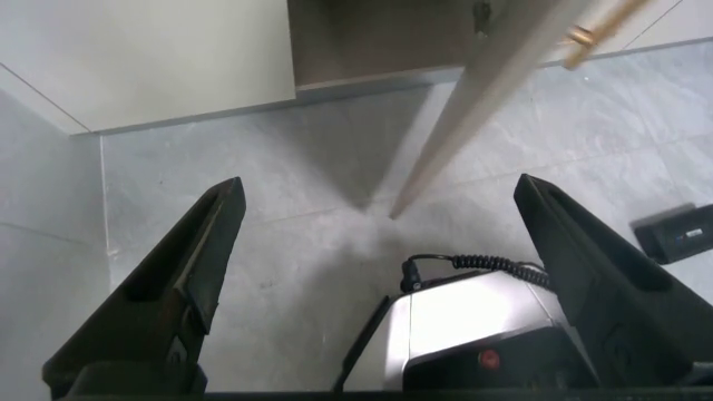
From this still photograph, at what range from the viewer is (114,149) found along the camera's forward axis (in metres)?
0.80

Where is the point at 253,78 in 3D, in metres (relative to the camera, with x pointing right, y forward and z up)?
(-0.184, 0.659, 0.228)

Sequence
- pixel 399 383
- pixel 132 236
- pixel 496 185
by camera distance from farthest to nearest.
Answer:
pixel 496 185
pixel 132 236
pixel 399 383

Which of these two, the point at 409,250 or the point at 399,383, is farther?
the point at 409,250

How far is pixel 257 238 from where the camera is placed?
789mm

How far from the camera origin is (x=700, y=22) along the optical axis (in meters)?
0.86

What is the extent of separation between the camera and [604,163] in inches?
36.84

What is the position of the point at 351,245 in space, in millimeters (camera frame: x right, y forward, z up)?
(-7, 807, -92)

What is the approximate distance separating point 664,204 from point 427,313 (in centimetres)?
81.9

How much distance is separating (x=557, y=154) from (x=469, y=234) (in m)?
0.33

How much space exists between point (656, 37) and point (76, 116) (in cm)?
127.8

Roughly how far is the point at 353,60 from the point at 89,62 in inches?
19.03

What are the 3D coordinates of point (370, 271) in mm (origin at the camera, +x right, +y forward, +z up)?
(34, 797, -148)

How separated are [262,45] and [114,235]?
509mm

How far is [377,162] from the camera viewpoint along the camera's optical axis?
86.5 centimetres

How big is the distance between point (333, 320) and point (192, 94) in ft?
1.71

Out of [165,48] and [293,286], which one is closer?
[165,48]

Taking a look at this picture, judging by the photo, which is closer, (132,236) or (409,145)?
(132,236)

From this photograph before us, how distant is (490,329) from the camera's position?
20.76 inches

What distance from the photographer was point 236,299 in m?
0.75

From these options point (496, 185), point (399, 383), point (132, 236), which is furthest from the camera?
point (496, 185)

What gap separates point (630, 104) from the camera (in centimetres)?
99.2

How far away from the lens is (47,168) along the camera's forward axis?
62.1 cm
